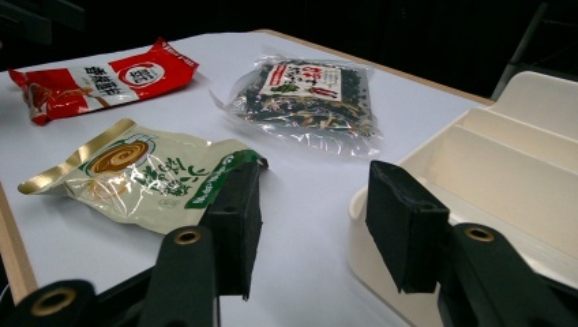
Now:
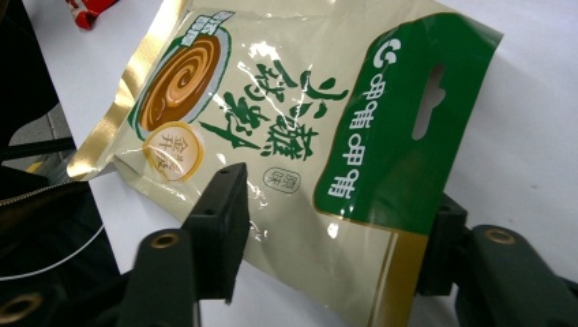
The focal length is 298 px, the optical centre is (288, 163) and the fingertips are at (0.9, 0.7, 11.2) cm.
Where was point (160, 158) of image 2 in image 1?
[98, 186]
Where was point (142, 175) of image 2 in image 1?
[77, 196]
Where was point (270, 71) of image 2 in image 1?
[173, 161]
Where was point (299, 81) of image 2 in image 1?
[187, 168]
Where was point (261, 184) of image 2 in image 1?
[158, 204]
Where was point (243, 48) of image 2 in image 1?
[161, 150]
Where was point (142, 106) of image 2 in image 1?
[92, 162]
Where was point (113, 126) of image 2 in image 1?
[70, 167]
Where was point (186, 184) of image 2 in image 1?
[111, 200]
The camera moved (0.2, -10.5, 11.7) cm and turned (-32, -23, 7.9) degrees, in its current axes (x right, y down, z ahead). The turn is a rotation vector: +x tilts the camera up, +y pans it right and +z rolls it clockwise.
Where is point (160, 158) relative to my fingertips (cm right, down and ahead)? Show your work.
In image 1: (98, 186)
Lens distortion: small
Without the rotation = (98, 186) rotated by (32, 23, -7.9) degrees = (223, 34)
Shift in y = 34 − 158 = -124 px
Pixels from centre = 34 − 163 = -129 px
Depth = (focal length × move down − pixels from centre × move ahead) / shift = (298 × (-10.5) − (-129) × 11.7) / (-124) = (-3129 − (-1509.3)) / (-124) = -1619.7 / (-124) = 13.1 cm
Right of the camera = (x − centre x) × depth / focal length = (160 − 288) × 13.1 / 298 = -5.6 cm
Down from the camera = (y − centre y) × depth / focal length = (158 − 163) × 13.1 / 298 = -0.2 cm
Offset = (right, down, depth) − fingertips = (-5.6, -0.2, 13.1) − (0.9, 0.7, 11.2) = (-6.5, -0.9, 1.9) cm
Between the fingers? no
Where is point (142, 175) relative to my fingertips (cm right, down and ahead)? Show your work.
In image 1: (77, 196)
Lens distortion: small
Without the rotation = (77, 196) rotated by (32, 23, -7.9) degrees = (211, 47)
Shift in y = 47 − 175 = -128 px
Pixels from centre = 47 − 163 = -116 px
Depth = (focal length × move down − pixels from centre × move ahead) / shift = (298 × (-10.5) − (-116) × 11.7) / (-128) = (-3129 − (-1357.2)) / (-128) = -1771.8 / (-128) = 13.8 cm
Right of the camera = (x − centre x) × depth / focal length = (142 − 288) × 13.8 / 298 = -6.8 cm
Down from the camera = (y − centre y) × depth / focal length = (175 − 163) × 13.8 / 298 = 0.6 cm
Offset = (right, down, depth) − fingertips = (-6.8, 0.6, 13.8) − (0.9, 0.7, 11.2) = (-7.7, -0.1, 2.6) cm
Between the fingers? no
